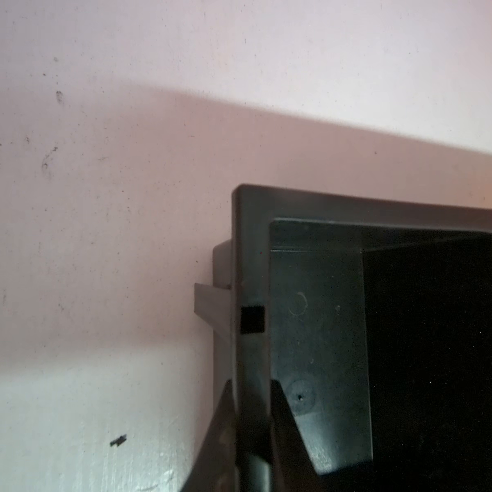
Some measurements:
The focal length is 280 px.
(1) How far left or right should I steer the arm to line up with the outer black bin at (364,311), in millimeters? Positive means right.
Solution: +76
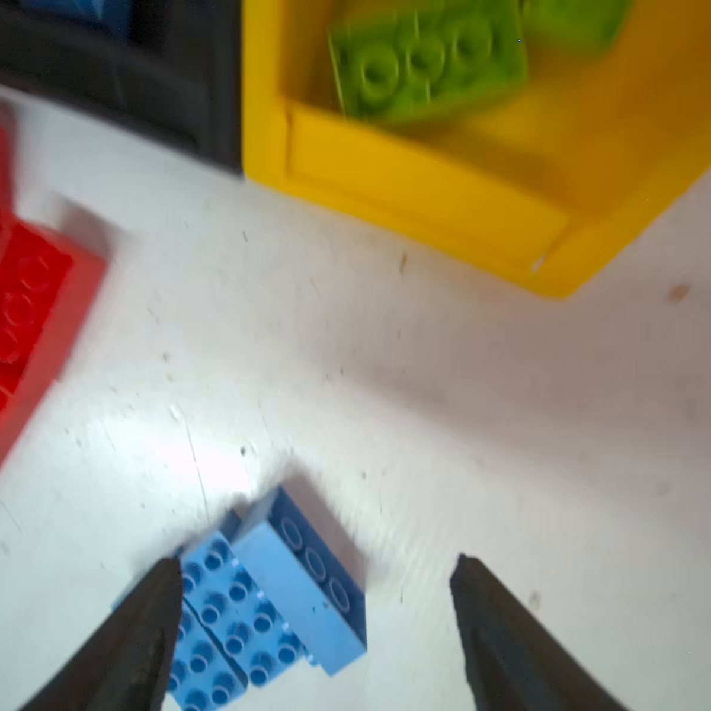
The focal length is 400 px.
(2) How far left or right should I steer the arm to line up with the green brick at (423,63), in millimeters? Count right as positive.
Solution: +40
